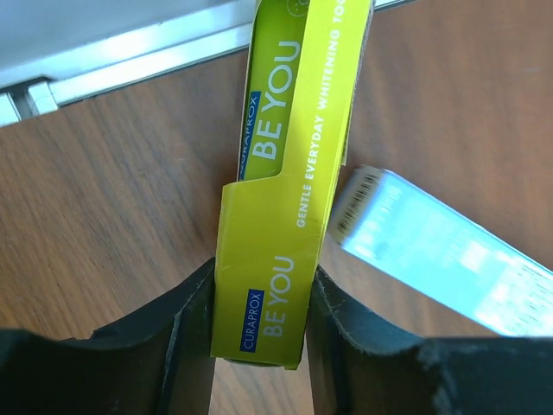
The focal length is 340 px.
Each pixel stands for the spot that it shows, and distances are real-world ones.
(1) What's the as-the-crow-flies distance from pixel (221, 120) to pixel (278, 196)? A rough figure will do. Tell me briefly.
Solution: Around 0.06 m.
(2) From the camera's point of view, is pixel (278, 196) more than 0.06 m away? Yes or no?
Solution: Yes.
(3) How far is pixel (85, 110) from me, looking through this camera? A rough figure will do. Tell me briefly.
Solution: Around 0.14 m.
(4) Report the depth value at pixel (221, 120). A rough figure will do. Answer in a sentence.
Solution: I'd estimate 0.15 m.
